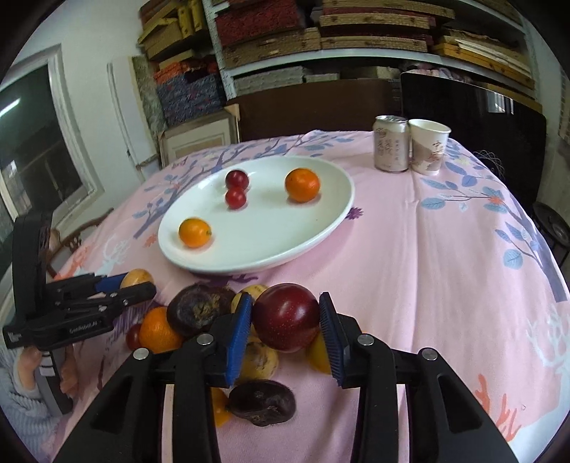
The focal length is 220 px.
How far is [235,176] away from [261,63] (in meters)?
0.999

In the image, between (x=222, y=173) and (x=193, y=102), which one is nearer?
(x=222, y=173)

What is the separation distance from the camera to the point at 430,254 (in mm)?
183

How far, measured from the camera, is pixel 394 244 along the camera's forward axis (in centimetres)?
20.7

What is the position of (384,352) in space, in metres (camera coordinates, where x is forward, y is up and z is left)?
(0.066, -0.039, -0.035)

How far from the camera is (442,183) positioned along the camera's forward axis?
267 millimetres

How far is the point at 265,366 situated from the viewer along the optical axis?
0.120 m

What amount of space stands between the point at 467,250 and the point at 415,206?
0.095 metres

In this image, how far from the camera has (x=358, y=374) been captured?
0.204ft

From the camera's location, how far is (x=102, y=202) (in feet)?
3.175

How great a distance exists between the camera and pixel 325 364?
117mm

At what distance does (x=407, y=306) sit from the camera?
154 millimetres

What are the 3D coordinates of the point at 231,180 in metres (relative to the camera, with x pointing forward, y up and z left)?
(0.321, 0.097, 0.084)

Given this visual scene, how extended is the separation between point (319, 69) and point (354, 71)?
19.3cm

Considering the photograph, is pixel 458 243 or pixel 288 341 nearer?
pixel 288 341

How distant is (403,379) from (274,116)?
1.210 meters

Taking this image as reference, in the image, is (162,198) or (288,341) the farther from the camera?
(162,198)
